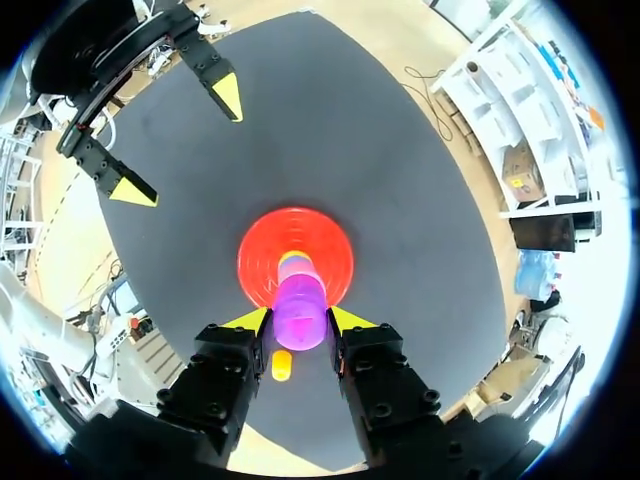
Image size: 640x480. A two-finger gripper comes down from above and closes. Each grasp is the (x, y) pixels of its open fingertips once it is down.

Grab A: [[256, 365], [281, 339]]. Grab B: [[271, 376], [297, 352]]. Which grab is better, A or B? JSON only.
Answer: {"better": "B", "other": "misses"}

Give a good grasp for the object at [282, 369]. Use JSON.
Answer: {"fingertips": [[266, 361], [297, 364]]}

